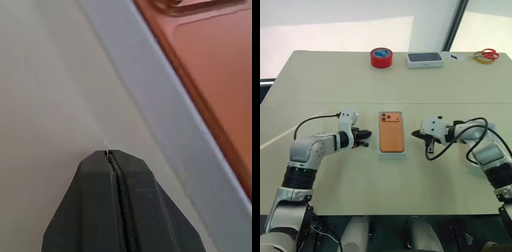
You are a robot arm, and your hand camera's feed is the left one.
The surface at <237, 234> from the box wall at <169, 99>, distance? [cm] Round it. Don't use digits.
five centimetres

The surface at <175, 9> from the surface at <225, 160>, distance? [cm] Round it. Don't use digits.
five centimetres

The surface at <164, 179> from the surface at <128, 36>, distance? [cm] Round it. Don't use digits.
five centimetres

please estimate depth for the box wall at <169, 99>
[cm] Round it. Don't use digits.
eleven centimetres

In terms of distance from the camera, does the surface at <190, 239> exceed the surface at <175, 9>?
nope

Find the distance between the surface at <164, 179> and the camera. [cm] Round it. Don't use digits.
eleven centimetres

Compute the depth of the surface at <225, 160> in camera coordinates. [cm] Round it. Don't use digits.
ten centimetres

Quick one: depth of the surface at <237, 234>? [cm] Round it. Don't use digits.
ten centimetres

